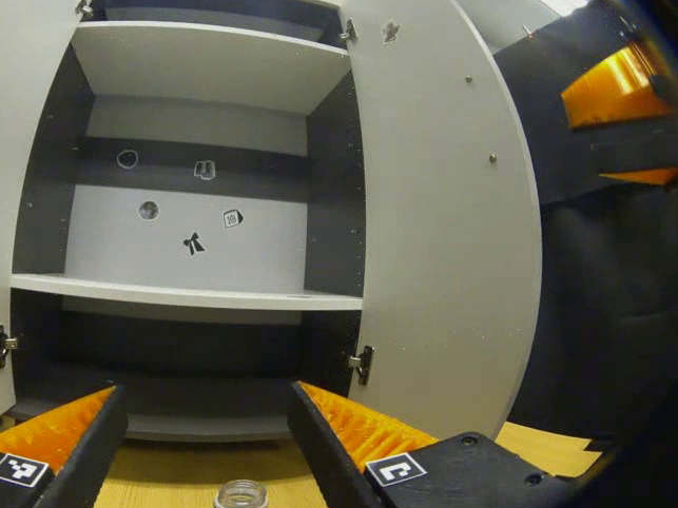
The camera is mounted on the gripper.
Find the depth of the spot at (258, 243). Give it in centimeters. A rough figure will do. 66 cm.
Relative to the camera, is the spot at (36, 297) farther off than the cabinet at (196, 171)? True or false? False.
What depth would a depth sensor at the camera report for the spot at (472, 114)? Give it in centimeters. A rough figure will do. 29 cm.
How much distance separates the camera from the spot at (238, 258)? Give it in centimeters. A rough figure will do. 64 cm.
